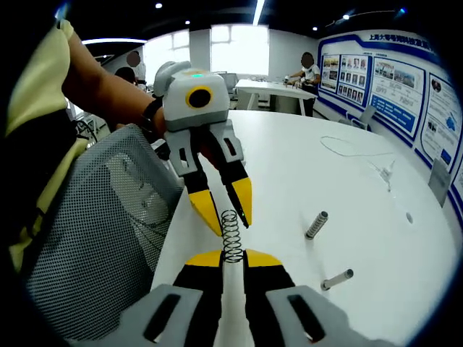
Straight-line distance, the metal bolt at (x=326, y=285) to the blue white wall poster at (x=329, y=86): 4344 mm.
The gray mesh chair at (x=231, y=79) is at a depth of 2797 mm.
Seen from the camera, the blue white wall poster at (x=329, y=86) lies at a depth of 2799 mm.
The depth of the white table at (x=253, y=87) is 1817 mm.
